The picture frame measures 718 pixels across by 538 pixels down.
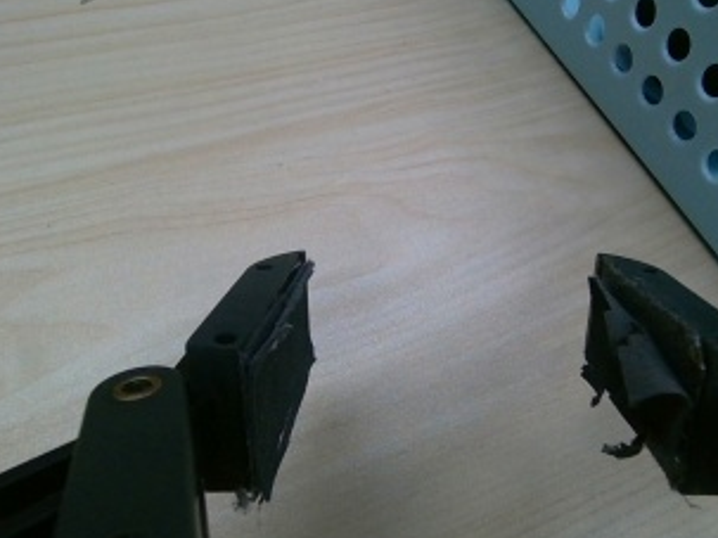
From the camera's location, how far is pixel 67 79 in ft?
0.582

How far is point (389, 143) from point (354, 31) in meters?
0.057

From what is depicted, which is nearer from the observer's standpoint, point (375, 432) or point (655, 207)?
point (375, 432)

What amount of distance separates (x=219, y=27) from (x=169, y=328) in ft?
0.390

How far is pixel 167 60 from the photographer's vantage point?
182mm

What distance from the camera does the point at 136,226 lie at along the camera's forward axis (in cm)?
14.8

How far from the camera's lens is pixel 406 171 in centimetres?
15.8

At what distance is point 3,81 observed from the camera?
0.177 m

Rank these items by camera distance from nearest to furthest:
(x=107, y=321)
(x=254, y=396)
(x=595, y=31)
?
(x=254, y=396) → (x=107, y=321) → (x=595, y=31)

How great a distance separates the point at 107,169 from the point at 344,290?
0.081 meters

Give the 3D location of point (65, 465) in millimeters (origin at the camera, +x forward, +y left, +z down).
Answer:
(68, 36, 25)

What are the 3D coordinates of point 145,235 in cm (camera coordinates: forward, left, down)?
(14.6, 5.8, -0.9)

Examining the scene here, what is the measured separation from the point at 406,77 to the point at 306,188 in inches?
2.33

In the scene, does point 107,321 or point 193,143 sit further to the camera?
point 193,143

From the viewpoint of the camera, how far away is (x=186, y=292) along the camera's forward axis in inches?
5.41

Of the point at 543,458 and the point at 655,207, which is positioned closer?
the point at 543,458

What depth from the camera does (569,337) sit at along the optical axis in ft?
0.426

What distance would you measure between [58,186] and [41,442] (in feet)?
0.240

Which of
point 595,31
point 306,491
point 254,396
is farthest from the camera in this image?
point 595,31

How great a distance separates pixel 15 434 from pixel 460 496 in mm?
99

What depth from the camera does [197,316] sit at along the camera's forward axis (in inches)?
5.27

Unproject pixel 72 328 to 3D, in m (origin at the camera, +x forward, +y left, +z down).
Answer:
(0.133, 0.070, 0.015)

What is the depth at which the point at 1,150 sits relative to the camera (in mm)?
162
